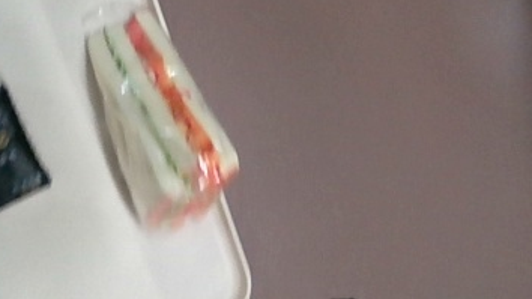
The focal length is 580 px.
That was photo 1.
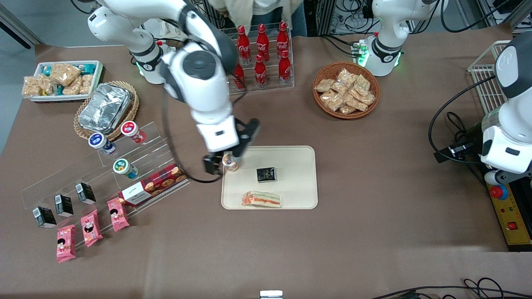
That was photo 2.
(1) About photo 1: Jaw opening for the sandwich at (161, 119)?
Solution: 6.9 centimetres
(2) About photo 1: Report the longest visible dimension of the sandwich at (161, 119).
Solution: 15.0 centimetres
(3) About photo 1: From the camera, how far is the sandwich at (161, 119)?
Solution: 37.8 centimetres
